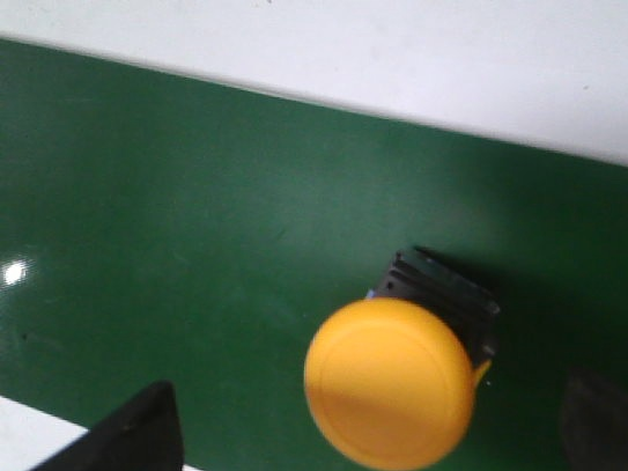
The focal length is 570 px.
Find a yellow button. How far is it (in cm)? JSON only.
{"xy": [389, 373], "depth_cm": 12.9}
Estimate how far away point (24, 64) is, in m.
0.228
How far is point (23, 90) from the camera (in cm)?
23.0
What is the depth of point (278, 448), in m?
0.222
